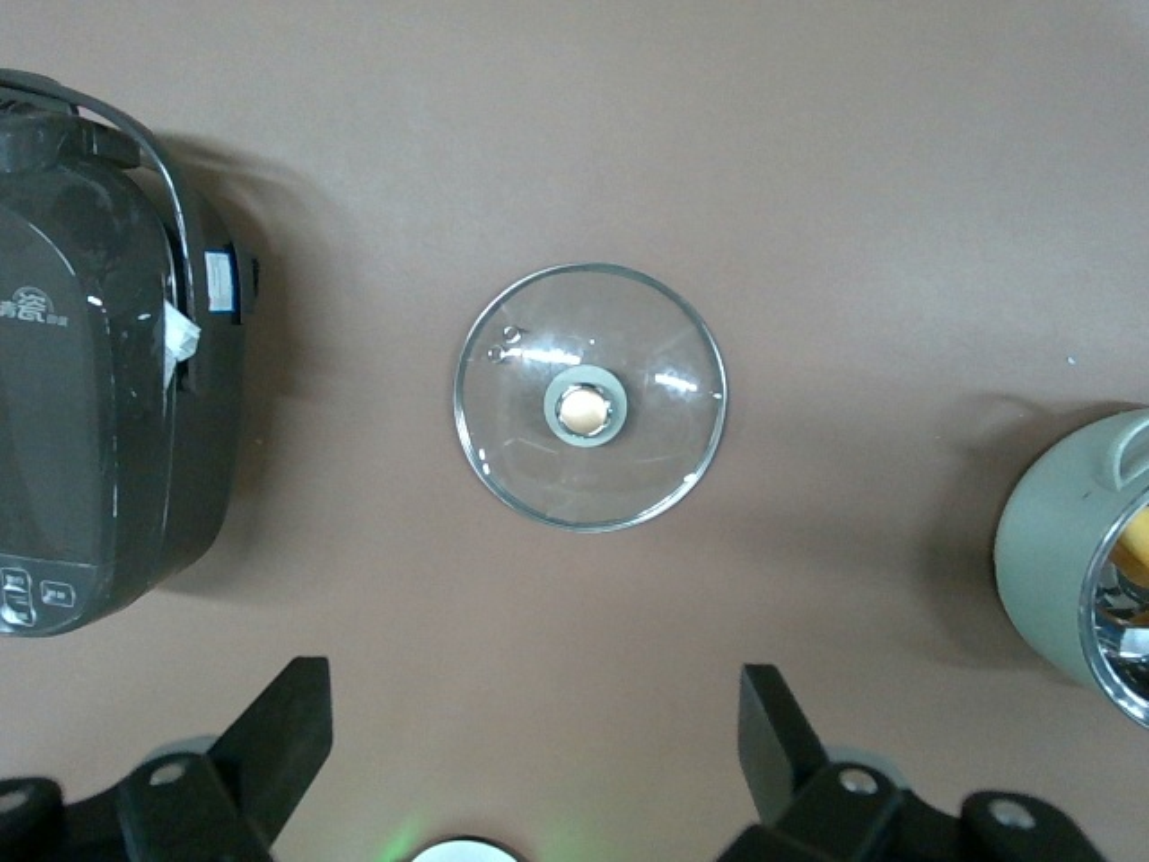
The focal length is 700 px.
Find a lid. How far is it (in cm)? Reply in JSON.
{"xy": [587, 378], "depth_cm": 59.2}
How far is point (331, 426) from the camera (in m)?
0.636
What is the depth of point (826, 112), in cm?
56.7
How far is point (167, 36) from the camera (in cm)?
57.5
